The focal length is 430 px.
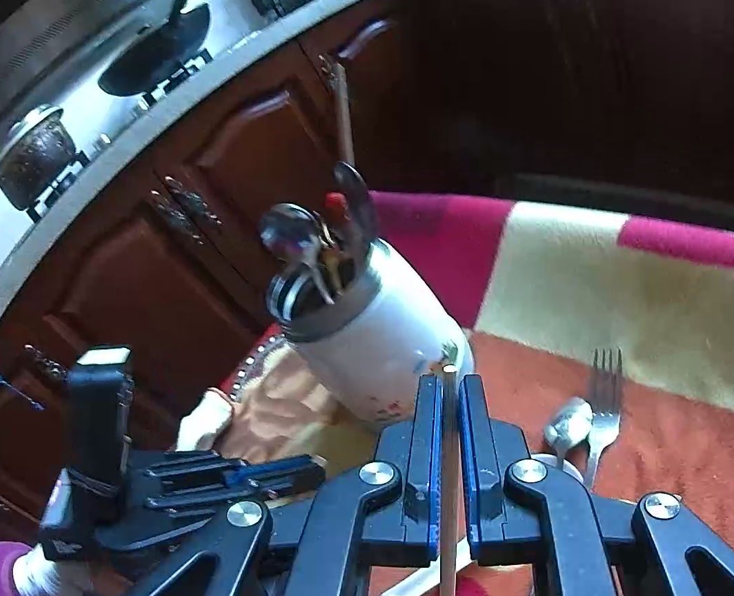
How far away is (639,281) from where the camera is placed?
0.764ft

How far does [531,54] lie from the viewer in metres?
0.835

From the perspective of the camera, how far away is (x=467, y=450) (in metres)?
0.086

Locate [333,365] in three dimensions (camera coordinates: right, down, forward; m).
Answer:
(-0.021, 0.041, 0.256)

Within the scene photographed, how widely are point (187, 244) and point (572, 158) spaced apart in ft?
3.193

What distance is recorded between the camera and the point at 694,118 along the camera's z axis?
0.642 meters

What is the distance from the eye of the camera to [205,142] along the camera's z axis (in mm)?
748

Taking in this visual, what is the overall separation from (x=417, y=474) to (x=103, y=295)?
819mm

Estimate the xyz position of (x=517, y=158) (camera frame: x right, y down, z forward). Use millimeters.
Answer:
(440, -419, 1163)

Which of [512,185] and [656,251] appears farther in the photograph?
[512,185]

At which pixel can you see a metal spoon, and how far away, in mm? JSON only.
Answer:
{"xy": [568, 423], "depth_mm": 231}

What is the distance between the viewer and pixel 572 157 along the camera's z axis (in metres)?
1.008

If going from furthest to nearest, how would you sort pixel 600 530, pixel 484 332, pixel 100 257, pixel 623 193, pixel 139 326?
pixel 623 193 > pixel 139 326 > pixel 100 257 > pixel 484 332 > pixel 600 530

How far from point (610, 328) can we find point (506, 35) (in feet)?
2.929

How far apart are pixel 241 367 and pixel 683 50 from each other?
0.937 metres

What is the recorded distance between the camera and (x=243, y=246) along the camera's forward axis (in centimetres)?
86.0

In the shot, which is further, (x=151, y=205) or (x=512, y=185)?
(x=512, y=185)

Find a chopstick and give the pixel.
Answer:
(447, 550)

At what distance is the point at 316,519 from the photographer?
2.73 inches

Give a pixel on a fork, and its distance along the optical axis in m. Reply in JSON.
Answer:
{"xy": [604, 404], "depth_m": 0.229}
